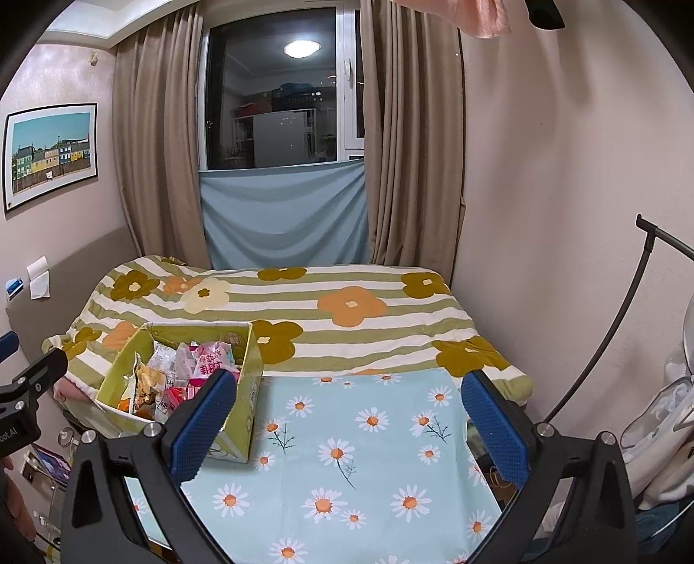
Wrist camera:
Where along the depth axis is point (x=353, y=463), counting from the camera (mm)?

378 mm.

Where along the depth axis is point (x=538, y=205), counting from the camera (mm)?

718 mm.

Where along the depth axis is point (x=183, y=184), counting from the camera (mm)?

1318 mm.

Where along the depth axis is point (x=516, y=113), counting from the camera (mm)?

702 mm.

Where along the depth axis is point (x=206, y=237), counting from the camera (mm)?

1564 mm.

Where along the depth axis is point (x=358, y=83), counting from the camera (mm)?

1214 mm.

